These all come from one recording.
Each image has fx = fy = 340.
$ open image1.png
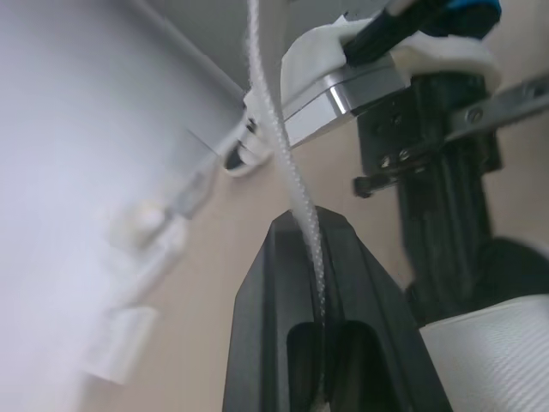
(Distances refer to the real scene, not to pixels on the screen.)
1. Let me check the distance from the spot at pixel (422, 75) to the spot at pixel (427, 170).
~36 mm
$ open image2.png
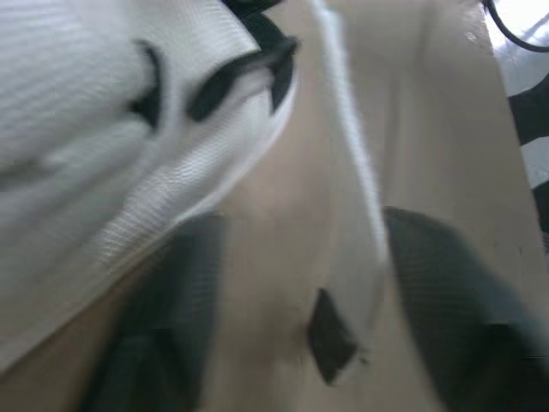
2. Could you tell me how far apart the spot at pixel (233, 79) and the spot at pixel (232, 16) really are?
About 27 mm, straight-line.
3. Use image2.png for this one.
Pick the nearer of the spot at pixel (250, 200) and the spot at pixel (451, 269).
Closer: the spot at pixel (451, 269)
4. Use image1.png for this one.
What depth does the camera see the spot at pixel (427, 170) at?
Its depth is about 136 mm.
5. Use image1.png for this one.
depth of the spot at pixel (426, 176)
Its depth is about 136 mm.
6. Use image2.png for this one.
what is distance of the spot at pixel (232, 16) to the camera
The spot at pixel (232, 16) sits about 98 mm away.
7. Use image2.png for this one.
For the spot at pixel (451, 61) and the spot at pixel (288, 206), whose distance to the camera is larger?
The spot at pixel (451, 61) is the farther one.
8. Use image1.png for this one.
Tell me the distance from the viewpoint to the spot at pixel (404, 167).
It's roughly 139 mm from the lens.
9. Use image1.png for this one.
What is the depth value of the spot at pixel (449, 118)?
Roughly 123 mm from the viewpoint.
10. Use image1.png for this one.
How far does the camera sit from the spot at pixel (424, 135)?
The spot at pixel (424, 135) sits about 128 mm away.
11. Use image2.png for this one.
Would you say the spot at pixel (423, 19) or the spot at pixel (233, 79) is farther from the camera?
My answer is the spot at pixel (423, 19).
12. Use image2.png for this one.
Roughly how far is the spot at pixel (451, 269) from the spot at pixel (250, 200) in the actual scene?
The distance is about 71 mm.
